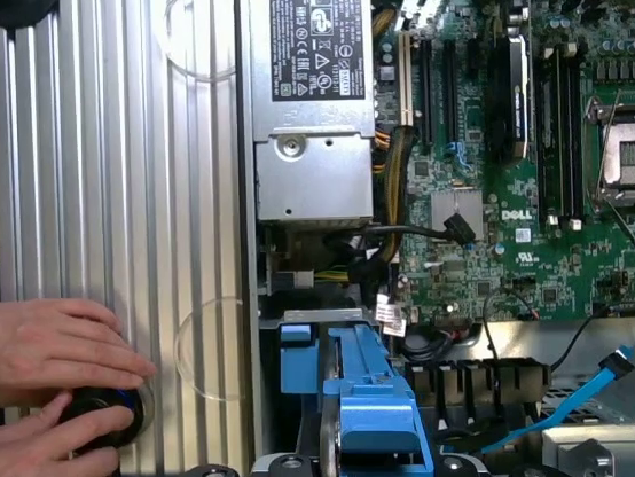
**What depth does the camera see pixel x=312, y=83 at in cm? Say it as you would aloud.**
Twenty-five centimetres

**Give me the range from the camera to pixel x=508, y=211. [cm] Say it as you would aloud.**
Thirty-nine centimetres

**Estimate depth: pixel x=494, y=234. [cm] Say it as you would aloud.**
Thirty-nine centimetres

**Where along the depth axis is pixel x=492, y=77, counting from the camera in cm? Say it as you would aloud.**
Thirty-seven centimetres

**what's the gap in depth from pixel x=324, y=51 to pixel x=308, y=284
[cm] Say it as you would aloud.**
Six centimetres

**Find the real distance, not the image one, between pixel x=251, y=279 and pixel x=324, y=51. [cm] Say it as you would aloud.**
Thirteen centimetres

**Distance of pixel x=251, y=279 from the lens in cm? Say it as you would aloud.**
Twenty-four centimetres

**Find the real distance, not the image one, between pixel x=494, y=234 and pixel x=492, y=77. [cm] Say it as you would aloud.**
Thirteen centimetres

